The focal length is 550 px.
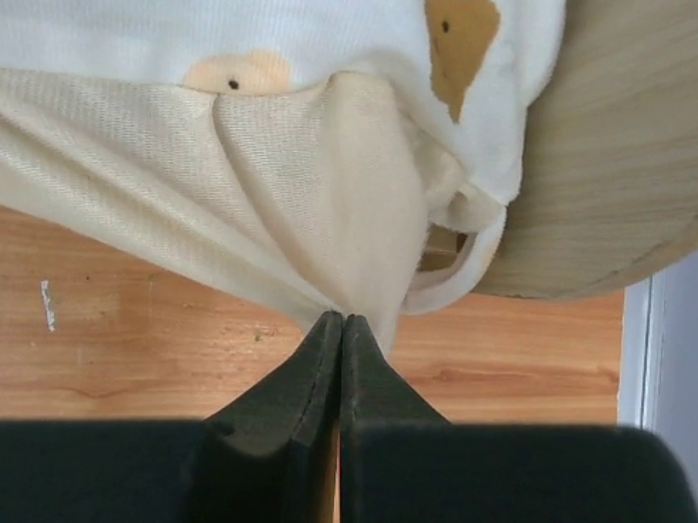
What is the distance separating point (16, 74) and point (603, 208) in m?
0.178

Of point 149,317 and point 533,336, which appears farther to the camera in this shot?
point 533,336

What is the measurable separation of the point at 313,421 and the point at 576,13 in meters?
0.180

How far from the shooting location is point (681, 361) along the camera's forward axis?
0.455 meters

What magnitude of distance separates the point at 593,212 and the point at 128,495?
0.174 m

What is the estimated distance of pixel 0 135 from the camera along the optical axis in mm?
160

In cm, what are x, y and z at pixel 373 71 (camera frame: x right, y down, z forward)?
(0.8, -6.1, 17.6)

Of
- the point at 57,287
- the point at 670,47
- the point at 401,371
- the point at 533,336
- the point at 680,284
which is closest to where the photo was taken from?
the point at 670,47

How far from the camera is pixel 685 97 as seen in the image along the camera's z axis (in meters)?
0.146

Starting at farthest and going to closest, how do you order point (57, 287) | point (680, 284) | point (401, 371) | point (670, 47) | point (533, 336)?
point (680, 284)
point (533, 336)
point (401, 371)
point (57, 287)
point (670, 47)

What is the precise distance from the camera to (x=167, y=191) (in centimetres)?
16.6

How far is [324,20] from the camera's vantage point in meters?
0.168

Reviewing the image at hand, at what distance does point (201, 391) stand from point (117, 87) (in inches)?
7.47

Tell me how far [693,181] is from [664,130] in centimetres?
1.9

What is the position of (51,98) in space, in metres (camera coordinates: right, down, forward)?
(-0.085, -0.046, 0.159)

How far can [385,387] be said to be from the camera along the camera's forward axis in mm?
94

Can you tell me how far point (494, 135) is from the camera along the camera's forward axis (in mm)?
193

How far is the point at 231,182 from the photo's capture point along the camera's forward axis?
16.9 centimetres

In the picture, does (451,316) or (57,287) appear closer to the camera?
(57,287)

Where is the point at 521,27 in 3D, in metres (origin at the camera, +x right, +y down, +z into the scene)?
(0.058, -0.079, 0.182)

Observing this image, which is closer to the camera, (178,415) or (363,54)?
(363,54)

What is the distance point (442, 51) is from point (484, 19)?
0.017m

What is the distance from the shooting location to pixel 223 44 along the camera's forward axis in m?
0.168
